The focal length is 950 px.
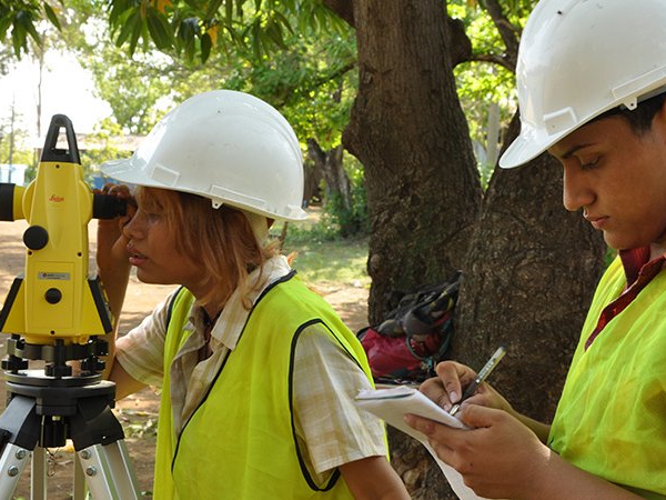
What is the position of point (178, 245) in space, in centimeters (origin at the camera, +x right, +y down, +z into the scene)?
(-34, -1, 211)

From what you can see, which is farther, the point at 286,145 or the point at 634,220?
the point at 286,145

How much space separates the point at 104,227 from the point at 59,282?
13.5 inches

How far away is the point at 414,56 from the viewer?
4216 mm

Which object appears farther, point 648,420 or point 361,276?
point 361,276

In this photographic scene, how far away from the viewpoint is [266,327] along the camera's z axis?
197cm

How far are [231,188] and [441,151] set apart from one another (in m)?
2.28

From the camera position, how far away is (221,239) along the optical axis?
2.13 metres

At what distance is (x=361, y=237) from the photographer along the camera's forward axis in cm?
2046

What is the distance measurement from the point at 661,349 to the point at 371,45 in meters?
3.21

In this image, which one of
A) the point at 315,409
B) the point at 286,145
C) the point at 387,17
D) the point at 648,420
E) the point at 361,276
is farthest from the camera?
the point at 361,276

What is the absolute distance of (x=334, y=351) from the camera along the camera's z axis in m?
1.93

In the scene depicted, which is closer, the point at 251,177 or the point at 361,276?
the point at 251,177

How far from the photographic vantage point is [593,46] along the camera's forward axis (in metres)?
1.44

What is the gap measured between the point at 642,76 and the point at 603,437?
1.72ft

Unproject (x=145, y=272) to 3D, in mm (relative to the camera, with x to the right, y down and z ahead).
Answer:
(-419, 51, 2142)

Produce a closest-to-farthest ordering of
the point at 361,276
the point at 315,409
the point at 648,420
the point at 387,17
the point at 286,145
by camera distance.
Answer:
the point at 648,420, the point at 315,409, the point at 286,145, the point at 387,17, the point at 361,276

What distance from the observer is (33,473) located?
2.20 m

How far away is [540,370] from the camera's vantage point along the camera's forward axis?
11.8 ft

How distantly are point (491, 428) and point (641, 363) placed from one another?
0.22 m

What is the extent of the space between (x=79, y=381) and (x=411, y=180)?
247 centimetres

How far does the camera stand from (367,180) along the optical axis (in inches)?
176

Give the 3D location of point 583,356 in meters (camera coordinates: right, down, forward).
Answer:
(0.40, 0.17, 1.53)
